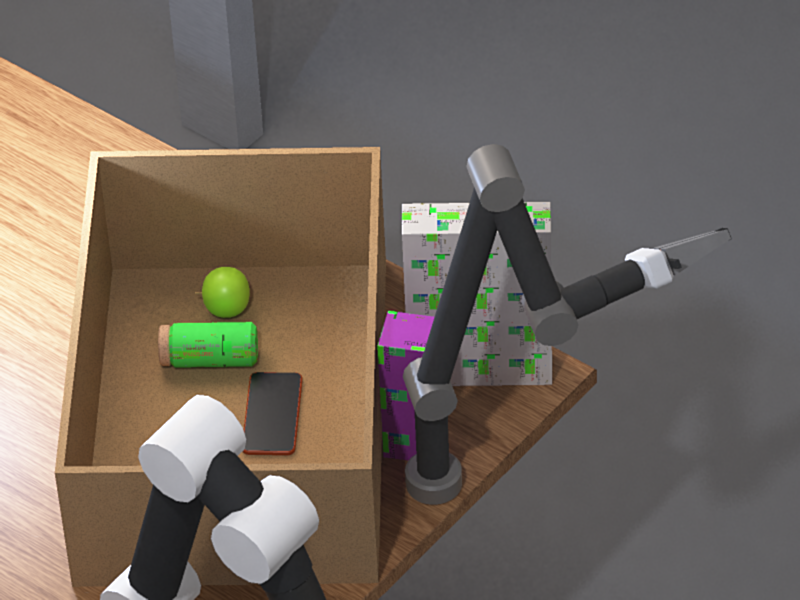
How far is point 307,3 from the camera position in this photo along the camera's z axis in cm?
636.0

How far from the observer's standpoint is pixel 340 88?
20.314ft

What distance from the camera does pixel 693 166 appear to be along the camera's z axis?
6.017 meters

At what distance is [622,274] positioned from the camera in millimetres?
4430

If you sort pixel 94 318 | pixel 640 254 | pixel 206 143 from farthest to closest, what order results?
pixel 206 143, pixel 94 318, pixel 640 254

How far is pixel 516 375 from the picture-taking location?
4790 millimetres

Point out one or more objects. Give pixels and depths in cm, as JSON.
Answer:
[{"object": "jar", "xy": [208, 344], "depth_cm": 480.3}]

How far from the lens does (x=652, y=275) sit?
4422 mm

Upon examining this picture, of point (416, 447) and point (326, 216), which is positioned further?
point (326, 216)

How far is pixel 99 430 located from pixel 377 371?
411mm

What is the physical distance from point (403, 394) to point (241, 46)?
144.6cm

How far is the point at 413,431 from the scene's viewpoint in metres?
4.668

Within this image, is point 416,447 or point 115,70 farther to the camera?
point 115,70

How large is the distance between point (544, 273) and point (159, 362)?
28.13 inches

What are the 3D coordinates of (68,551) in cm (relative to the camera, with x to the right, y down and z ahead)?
(-42.8, 32.5, 452.5)

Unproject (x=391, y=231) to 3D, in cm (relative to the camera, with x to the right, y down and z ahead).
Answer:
(-1.4, -11.6, 592.8)

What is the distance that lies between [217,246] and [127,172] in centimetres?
18.5

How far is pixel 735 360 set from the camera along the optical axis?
18.654ft
